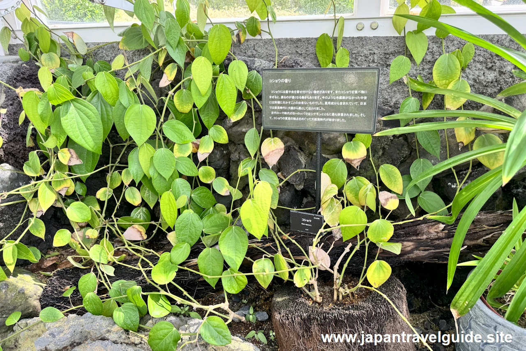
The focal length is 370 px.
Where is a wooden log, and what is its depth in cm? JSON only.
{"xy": [407, 233], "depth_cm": 110.0}
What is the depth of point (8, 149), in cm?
124.9
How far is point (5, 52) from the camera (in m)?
1.462
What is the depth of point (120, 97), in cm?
108.1
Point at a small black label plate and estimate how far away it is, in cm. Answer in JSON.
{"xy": [306, 221], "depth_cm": 104.6}
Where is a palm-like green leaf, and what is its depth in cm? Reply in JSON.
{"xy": [445, 126], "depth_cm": 82.1}
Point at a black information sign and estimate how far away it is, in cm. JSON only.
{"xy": [320, 99], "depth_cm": 98.5}
